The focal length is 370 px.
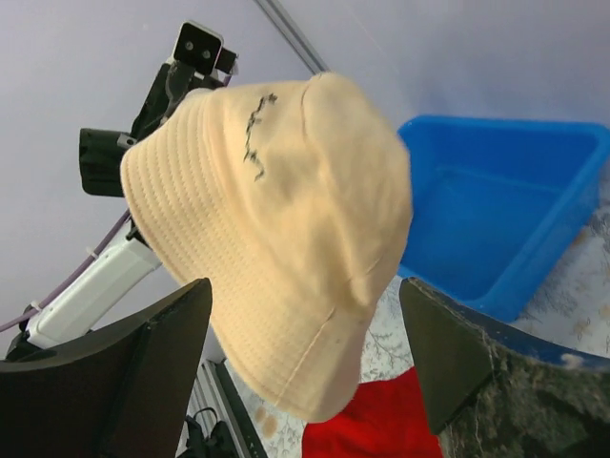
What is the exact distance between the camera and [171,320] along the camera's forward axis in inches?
4.05

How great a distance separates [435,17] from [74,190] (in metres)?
0.70

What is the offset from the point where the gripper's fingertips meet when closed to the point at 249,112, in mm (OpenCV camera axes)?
(-36, -93, 81)

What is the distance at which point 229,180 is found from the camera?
23.6 cm

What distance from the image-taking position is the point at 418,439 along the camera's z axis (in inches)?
11.56

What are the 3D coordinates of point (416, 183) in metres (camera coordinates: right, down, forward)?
(0.233, -0.106, 0.799)

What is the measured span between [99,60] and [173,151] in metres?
0.58

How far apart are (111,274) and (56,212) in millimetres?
387

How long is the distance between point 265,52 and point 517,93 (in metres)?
0.51

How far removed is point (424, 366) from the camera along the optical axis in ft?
0.39

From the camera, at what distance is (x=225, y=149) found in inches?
9.27

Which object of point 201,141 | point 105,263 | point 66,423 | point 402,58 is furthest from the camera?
point 402,58

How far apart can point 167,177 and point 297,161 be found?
0.299 ft

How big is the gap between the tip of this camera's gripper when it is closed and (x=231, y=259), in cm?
10.9

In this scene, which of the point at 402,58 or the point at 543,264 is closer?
the point at 543,264

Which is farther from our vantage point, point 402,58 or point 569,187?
point 402,58

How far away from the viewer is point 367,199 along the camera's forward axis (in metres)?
0.22

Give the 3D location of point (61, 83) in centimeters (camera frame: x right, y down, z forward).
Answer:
(-44.1, -26.7, 65.8)

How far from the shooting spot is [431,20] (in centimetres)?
53.1

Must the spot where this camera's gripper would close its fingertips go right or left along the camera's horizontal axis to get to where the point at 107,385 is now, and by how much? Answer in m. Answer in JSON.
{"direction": "left", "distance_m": 0.038}

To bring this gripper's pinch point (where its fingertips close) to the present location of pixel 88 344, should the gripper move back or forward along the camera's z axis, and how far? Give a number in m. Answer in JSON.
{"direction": "back", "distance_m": 0.071}

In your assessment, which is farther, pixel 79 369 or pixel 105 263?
pixel 105 263

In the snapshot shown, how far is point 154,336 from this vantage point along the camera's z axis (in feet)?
0.30

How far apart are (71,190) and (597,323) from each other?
0.89 m

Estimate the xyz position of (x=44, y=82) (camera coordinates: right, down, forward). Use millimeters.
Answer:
(-463, -264, 647)

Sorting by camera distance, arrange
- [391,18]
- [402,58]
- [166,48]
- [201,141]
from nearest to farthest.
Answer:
[201,141] < [391,18] < [402,58] < [166,48]

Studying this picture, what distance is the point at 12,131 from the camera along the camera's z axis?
64.8 cm
